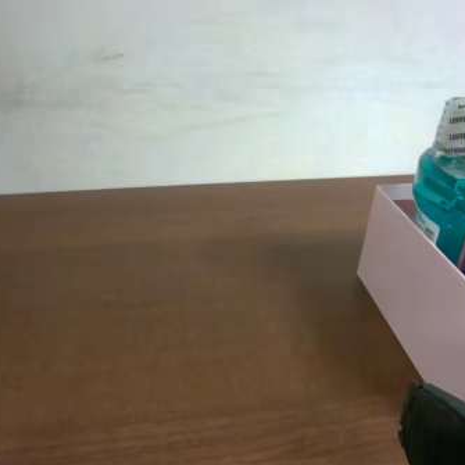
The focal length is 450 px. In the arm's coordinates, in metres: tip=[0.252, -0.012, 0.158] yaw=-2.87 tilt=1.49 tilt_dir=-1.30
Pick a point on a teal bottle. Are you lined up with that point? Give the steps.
Teal bottle: pixel (450, 188)
Going straight down, the gripper lands: below the image
Error right in the image ≈ 0.174 m
Error up in the image ≈ 0.215 m
Image right, in the arm's axes = (cos(yaw), sin(yaw)) = (cos(-2.87), sin(-2.87)) = (-0.963, -0.268)
Image up, in the arm's axes = (-sin(yaw), cos(yaw)) = (0.268, -0.963)
Move = error right × image right + error up × image up = 0.174 × (-0.963, -0.268) + 0.215 × (0.268, -0.963) = (-0.110, -0.254) m
Goal = tip + move = (0.252, -0.012) + (-0.110, -0.254) = (0.142, -0.266) m
Length of the move = √((-0.110)² + (-0.254)²) = 0.277 m
Lined up (within 0.02 m)? 0.277 ≥ 0.02, so no
